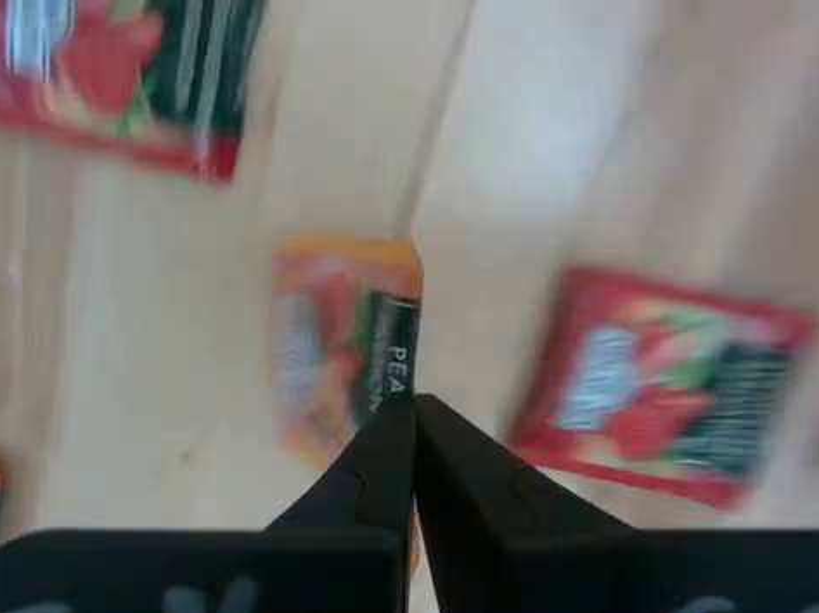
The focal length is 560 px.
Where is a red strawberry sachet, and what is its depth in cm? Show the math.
Pixel: (669, 361)
Edges: (543, 358), (774, 413)
Size in the image = sqrt((774 - 543)**2 + (413 - 358)**2) = 237 px
Real size ~ 7.1 cm
Depth = focal length * real size / size in the image = 560 * 7.1 / 237 = 16.8 cm
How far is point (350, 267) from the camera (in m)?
0.158
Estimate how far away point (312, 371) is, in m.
0.166
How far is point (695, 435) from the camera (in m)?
0.168
